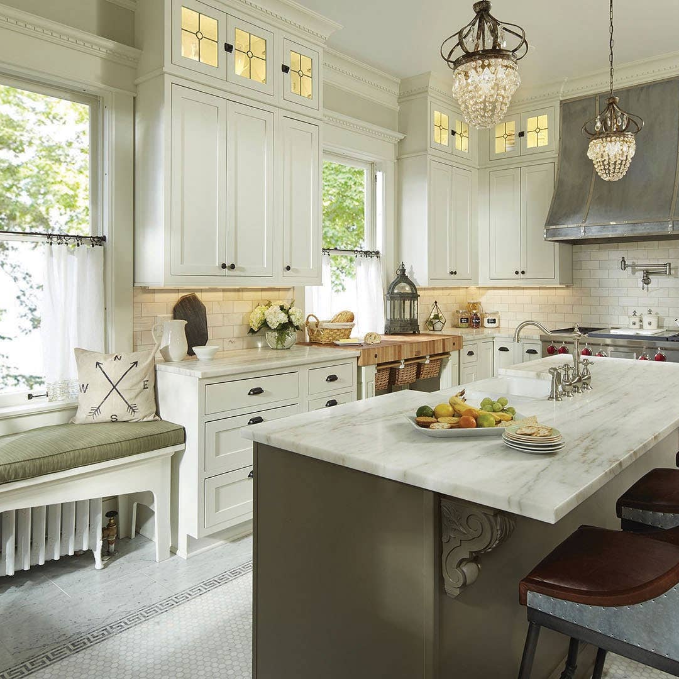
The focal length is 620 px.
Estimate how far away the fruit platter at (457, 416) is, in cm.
193.9
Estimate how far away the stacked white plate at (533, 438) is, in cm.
171.2
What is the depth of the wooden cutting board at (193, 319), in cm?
390.0
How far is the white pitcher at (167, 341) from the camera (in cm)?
357.8
